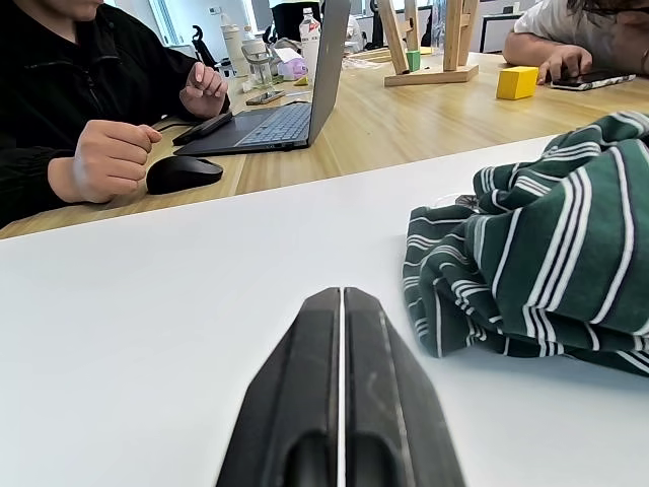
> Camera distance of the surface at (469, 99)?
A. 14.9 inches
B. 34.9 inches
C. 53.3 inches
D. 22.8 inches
D
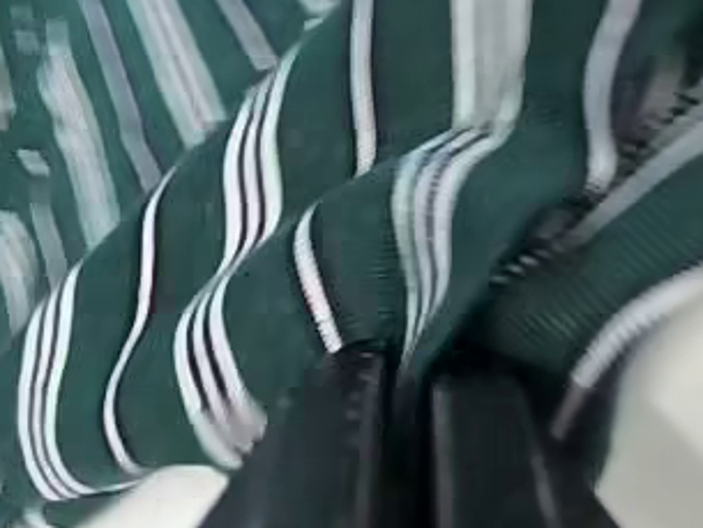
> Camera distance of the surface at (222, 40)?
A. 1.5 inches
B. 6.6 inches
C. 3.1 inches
B
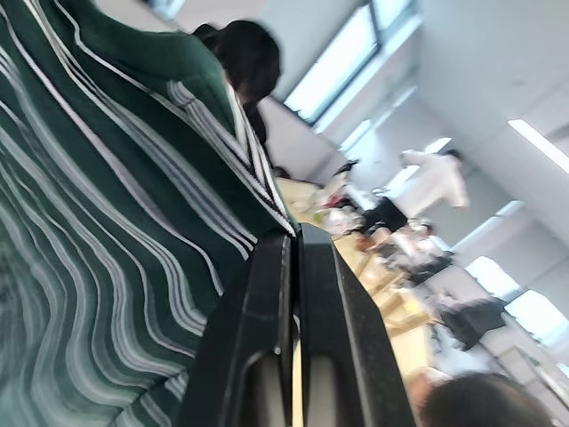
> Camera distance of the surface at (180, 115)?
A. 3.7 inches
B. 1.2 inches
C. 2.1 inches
A
